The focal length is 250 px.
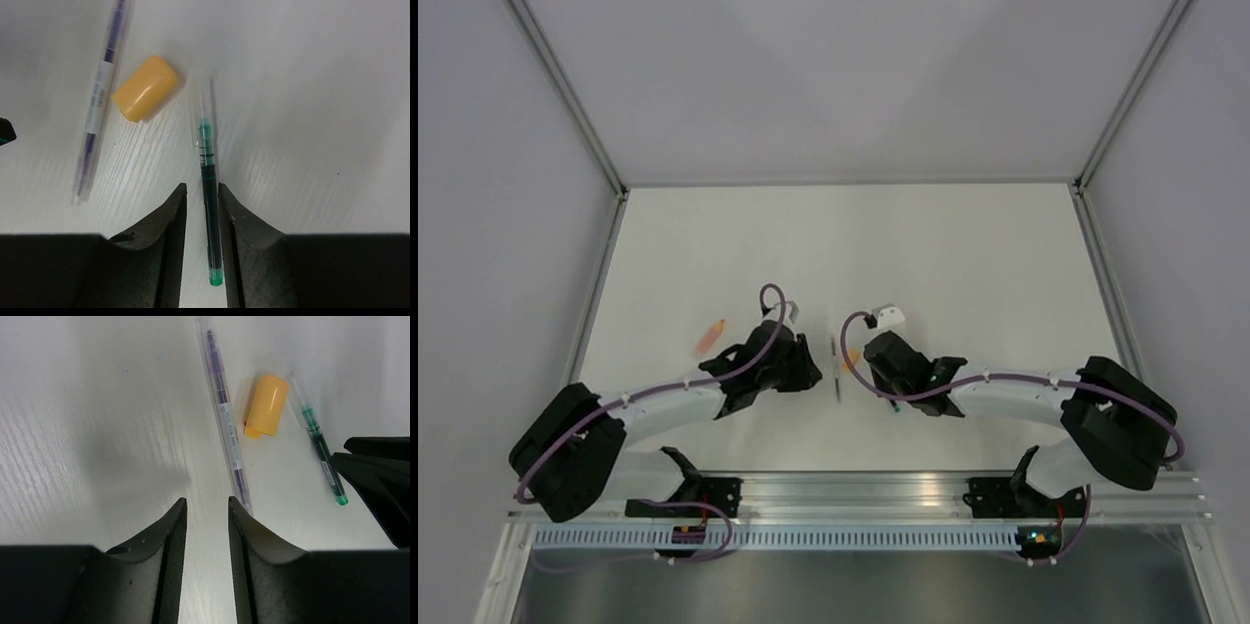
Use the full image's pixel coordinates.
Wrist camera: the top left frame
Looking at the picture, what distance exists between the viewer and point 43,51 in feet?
0.563

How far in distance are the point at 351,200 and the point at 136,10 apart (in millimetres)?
192

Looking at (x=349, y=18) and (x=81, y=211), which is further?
(x=81, y=211)

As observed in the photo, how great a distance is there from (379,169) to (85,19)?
0.221m

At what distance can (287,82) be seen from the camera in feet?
0.542

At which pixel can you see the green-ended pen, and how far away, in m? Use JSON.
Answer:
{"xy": [206, 154], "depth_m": 0.167}

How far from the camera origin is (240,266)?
6.6 centimetres

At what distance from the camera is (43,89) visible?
0.174 m

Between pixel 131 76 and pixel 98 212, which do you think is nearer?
pixel 131 76

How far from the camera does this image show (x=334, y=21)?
0.160 meters

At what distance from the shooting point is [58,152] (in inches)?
7.00

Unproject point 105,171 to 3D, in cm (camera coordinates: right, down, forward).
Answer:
(-7.0, 1.2, 17.7)

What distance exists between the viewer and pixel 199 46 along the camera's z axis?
0.544ft

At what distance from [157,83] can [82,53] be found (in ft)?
0.204

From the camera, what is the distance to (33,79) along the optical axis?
0.570ft

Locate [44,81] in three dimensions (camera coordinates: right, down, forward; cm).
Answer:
(-11.1, -5.0, 17.4)

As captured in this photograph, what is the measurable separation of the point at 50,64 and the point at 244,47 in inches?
5.20
